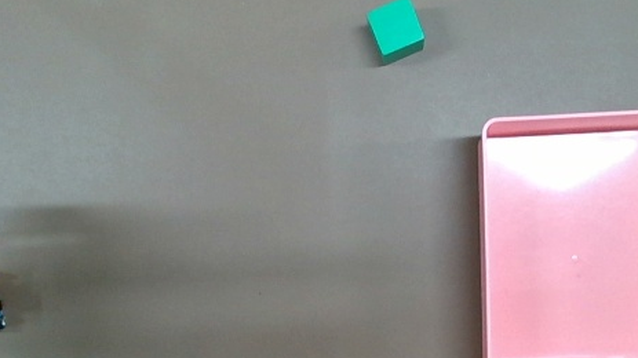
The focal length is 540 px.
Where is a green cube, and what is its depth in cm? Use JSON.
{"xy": [398, 35], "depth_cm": 57.0}
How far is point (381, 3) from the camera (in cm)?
61.4
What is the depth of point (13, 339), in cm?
71.0
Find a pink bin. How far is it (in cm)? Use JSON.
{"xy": [604, 205], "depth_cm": 62.7}
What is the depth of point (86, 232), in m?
0.681
